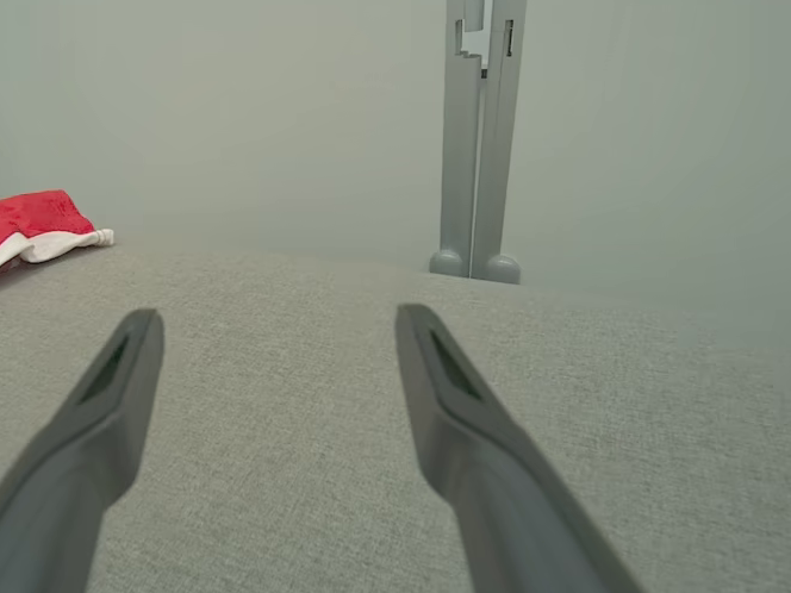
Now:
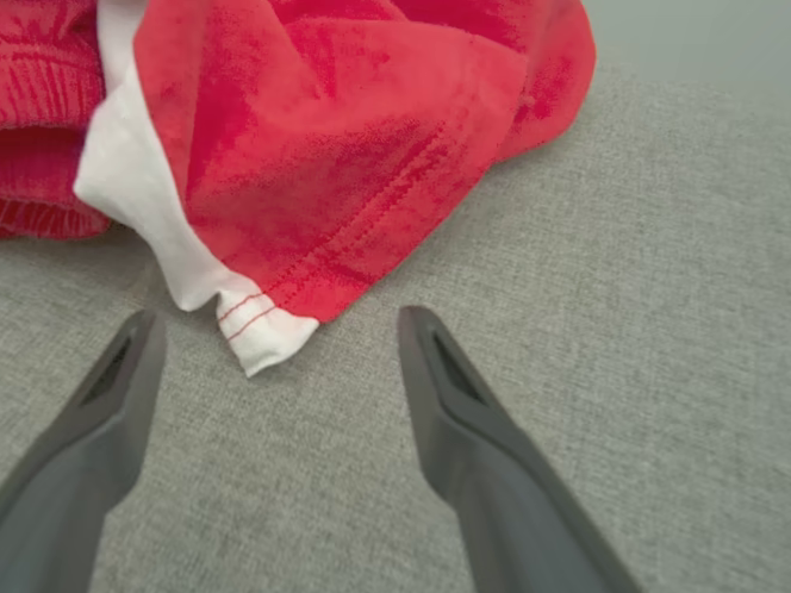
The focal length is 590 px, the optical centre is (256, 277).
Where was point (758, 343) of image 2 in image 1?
[747, 581]
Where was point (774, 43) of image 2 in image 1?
[766, 254]
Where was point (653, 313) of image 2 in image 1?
[664, 561]
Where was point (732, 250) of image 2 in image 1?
[720, 500]
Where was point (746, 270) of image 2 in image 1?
[733, 517]
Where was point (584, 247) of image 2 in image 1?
[605, 506]
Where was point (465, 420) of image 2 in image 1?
on the gripper
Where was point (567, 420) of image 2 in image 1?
out of view
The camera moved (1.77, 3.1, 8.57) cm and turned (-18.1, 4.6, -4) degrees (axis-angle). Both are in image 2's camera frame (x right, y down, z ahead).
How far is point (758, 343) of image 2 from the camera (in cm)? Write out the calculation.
In image 1: (747, 581)
Lens distortion: too large to triangulate
Estimated depth ≈ 14.7 cm
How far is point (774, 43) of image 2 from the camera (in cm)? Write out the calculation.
In image 1: (766, 254)
Lens distortion: too large to triangulate
Estimated depth ≈ 48.0 cm
